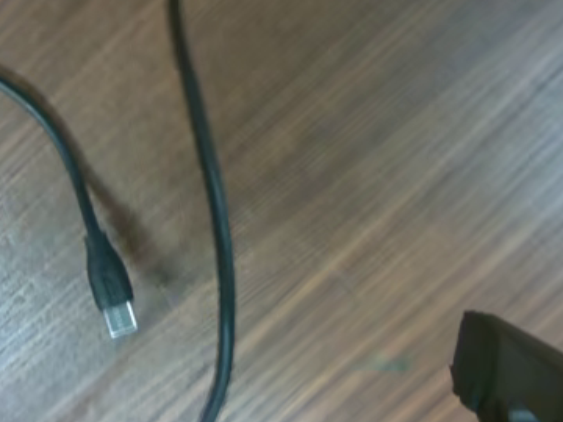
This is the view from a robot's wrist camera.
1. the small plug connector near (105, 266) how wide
about 1.1 cm
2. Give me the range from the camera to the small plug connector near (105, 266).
about 14.5 cm
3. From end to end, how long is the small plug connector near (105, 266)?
about 3.1 cm
